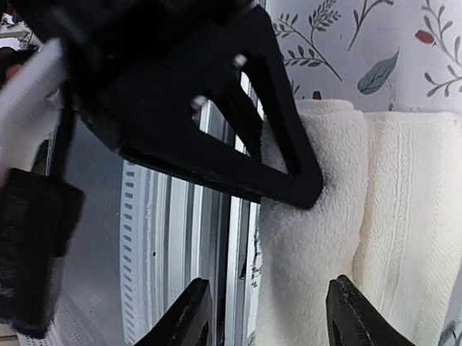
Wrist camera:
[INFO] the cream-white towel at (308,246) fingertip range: 2.4 cm
